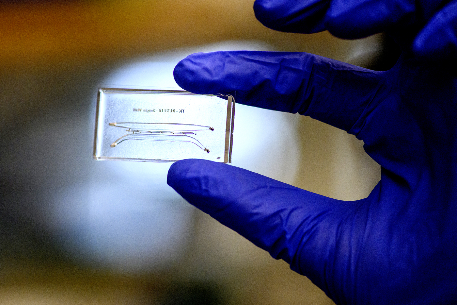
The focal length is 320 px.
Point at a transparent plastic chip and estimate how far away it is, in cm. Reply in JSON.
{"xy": [162, 125], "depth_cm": 11.9}
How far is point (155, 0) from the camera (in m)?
0.151
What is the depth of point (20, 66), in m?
0.155
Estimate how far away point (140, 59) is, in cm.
14.8
